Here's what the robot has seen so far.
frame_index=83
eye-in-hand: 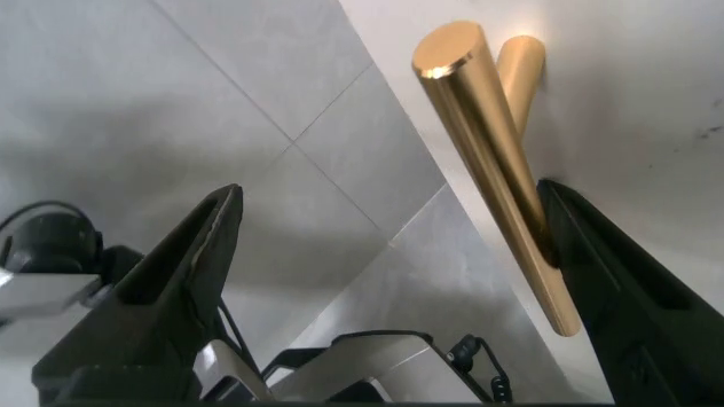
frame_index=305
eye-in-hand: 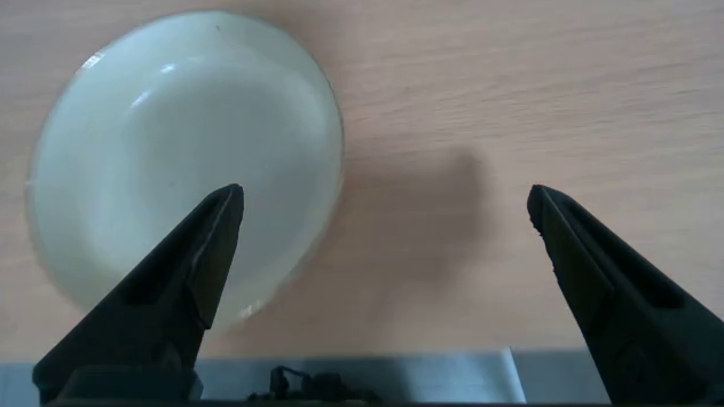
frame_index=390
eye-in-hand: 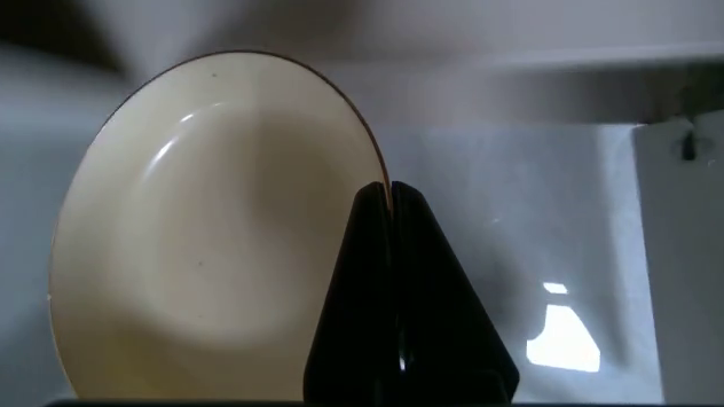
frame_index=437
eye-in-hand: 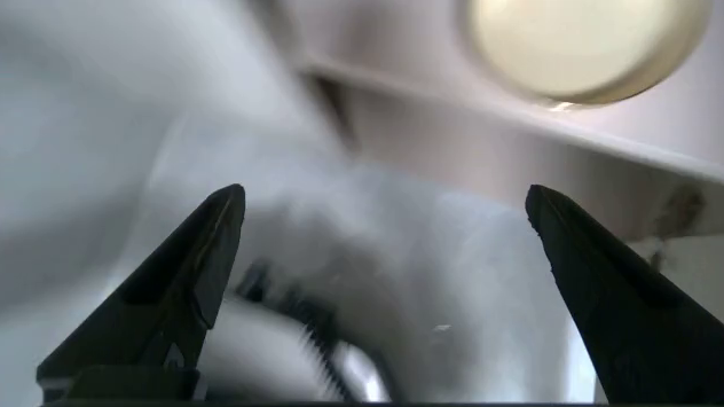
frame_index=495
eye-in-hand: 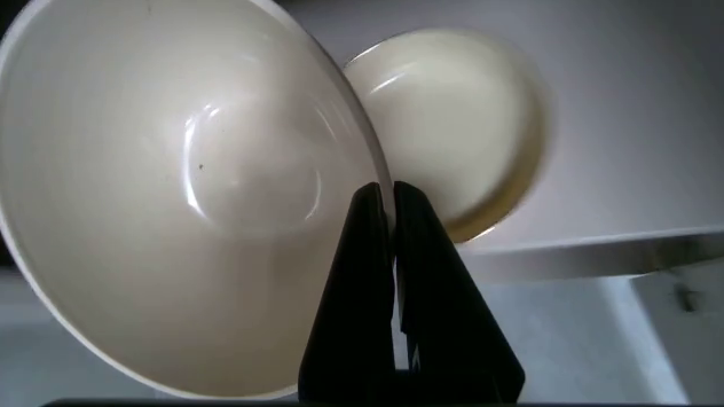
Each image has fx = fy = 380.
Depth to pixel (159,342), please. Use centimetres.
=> about 16.3 cm
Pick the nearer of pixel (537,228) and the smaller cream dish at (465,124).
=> pixel (537,228)
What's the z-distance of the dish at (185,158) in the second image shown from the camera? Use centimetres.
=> about 18.4 cm
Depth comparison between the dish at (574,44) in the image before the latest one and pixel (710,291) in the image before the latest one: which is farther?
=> pixel (710,291) in the image before the latest one
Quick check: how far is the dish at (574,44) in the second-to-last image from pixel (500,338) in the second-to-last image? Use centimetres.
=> about 47.8 cm
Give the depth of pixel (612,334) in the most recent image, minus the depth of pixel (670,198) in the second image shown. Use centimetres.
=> 34.8 cm
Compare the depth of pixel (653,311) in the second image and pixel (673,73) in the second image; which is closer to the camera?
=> pixel (653,311) in the second image
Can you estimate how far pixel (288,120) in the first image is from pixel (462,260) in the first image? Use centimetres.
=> about 45.4 cm
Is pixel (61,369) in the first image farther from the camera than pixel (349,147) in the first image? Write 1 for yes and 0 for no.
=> 0
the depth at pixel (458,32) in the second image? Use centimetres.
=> about 18.6 cm
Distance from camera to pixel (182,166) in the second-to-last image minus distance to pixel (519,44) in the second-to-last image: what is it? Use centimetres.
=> about 46.8 cm
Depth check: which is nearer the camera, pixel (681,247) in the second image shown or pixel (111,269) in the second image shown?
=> pixel (681,247) in the second image shown
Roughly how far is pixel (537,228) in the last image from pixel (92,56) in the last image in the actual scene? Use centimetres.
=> about 22.2 cm
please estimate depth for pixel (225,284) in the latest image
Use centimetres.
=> about 18.2 cm
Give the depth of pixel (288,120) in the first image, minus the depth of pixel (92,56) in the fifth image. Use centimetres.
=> 46.3 cm
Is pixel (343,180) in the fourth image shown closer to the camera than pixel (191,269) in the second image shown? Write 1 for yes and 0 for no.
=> 0
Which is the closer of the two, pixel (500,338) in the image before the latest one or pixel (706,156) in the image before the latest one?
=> pixel (706,156) in the image before the latest one
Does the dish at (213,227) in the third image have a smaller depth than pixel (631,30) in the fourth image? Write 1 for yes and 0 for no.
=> 1
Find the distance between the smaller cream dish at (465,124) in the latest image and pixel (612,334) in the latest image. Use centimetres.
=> about 43.9 cm
